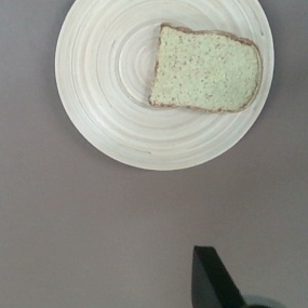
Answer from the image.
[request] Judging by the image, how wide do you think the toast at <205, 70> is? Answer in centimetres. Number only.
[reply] 14.6
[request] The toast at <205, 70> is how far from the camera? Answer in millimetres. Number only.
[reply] 583
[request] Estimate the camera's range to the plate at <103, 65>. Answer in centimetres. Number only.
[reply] 61.8
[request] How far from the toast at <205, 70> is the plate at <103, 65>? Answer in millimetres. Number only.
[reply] 147
